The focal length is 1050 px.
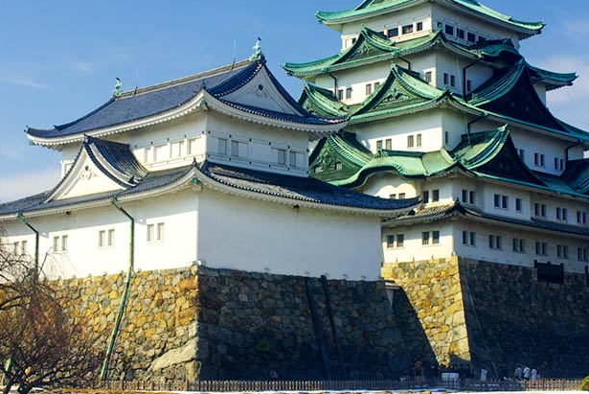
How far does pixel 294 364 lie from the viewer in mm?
42067

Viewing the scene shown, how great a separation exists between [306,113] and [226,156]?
526cm

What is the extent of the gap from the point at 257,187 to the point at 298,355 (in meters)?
6.99

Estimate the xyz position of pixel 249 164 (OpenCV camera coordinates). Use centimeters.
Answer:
(-195, -141, 4555)

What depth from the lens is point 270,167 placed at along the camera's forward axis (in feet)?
152

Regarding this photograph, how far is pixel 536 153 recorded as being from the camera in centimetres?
6255

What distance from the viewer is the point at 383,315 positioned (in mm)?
46607

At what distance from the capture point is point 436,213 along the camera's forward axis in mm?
51959

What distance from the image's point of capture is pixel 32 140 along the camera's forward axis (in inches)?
2028

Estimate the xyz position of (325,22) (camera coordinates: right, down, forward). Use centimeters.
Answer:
(196, -1113, 6734)

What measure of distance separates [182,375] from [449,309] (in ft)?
55.5

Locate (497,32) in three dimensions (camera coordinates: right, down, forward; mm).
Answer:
(12862, -10432, 66711)

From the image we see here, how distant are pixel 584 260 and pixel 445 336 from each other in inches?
545

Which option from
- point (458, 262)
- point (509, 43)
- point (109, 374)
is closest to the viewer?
point (109, 374)

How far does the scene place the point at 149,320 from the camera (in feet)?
136

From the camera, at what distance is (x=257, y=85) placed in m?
46.3

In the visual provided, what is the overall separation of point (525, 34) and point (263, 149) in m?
27.8

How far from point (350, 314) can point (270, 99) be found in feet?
33.3

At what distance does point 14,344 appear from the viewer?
80.2ft

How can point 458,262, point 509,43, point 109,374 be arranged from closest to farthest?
point 109,374 → point 458,262 → point 509,43

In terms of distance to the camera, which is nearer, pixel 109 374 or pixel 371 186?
pixel 109 374

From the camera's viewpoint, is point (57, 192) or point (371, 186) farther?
point (371, 186)

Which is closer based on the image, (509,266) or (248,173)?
(248,173)
